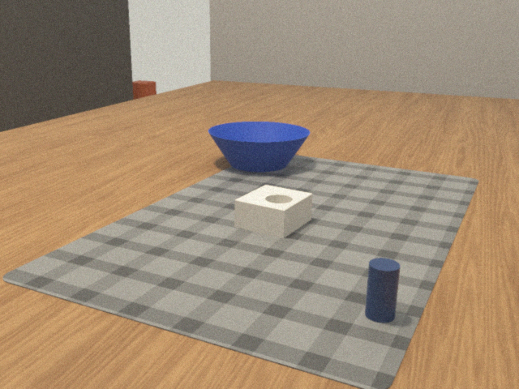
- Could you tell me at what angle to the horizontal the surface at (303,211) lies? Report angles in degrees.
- 90 degrees.
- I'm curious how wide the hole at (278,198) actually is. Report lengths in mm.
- 31 mm.
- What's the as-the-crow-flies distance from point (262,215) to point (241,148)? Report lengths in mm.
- 224 mm.
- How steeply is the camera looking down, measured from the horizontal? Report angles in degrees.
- 18 degrees.
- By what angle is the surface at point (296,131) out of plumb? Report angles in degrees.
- 31 degrees.
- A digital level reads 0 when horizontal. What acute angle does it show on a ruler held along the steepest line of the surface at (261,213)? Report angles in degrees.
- 90 degrees.
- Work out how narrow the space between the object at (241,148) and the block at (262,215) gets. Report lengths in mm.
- 134 mm.
